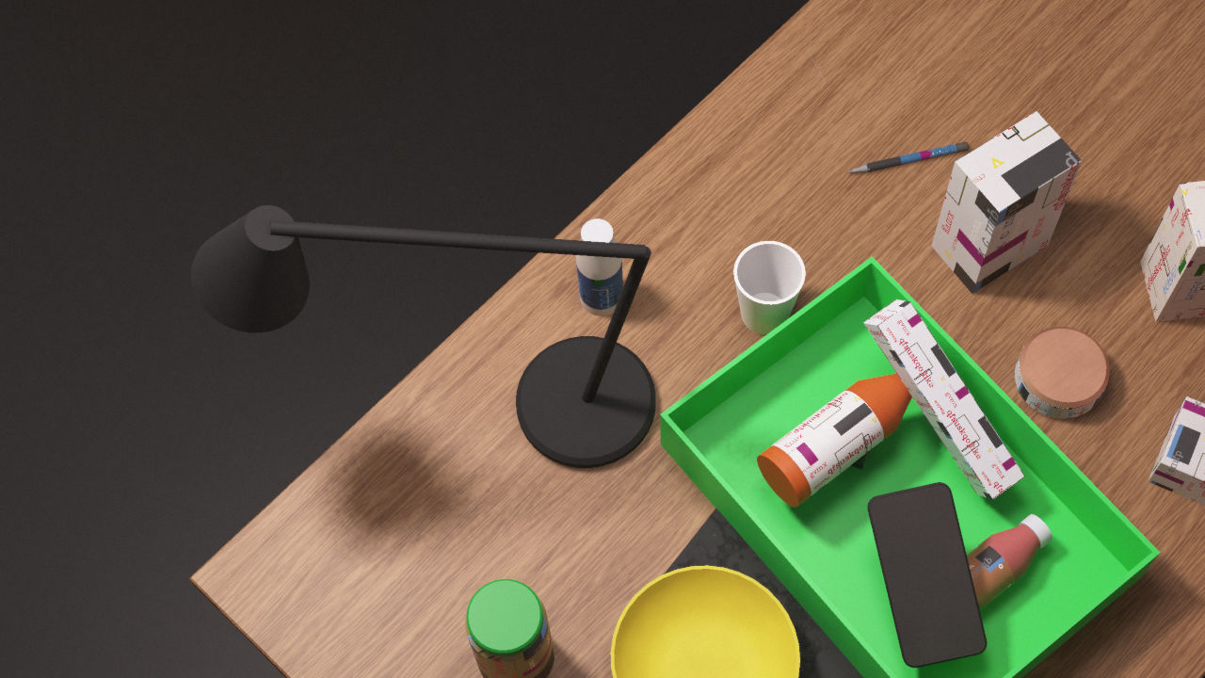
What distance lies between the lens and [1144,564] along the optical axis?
1.599 m

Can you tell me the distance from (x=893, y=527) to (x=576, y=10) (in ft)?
4.959

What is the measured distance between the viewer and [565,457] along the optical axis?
1722 millimetres

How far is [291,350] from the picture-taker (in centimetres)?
267.7

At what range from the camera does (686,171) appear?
6.133 ft

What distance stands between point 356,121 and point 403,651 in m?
1.349

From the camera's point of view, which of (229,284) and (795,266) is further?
(795,266)

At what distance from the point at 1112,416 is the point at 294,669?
0.807 metres

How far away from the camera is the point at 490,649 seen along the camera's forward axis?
1.524 meters

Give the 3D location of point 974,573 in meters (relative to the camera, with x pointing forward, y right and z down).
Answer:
(1.628, 0.334, 0.210)

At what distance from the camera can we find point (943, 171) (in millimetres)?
1860

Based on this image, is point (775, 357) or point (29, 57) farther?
point (29, 57)

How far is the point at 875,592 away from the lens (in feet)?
5.481

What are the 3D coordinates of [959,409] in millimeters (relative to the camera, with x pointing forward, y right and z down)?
(1639, 322, 63)

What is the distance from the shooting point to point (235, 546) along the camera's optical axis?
5.620ft

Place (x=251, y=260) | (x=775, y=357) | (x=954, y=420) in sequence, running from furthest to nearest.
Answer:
1. (x=775, y=357)
2. (x=954, y=420)
3. (x=251, y=260)

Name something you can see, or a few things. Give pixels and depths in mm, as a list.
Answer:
- jar (509,631): 1529 mm
- pen (912,157): 1858 mm

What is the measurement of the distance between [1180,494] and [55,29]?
1992mm
